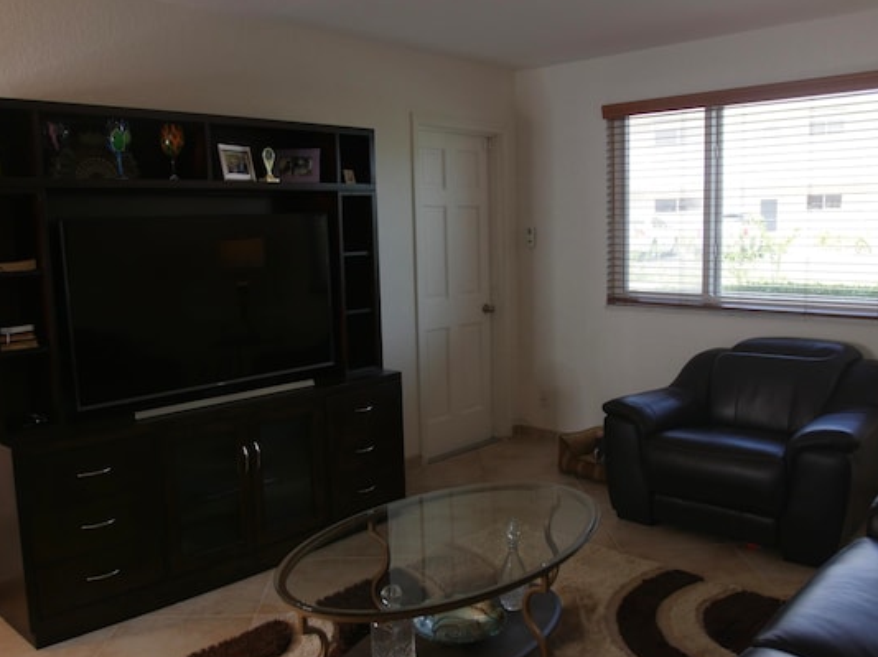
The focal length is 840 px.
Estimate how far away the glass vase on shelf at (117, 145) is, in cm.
323.0
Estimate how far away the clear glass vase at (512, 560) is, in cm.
274.8
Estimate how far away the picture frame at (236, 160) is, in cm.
360.0
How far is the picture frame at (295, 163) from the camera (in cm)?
387.7
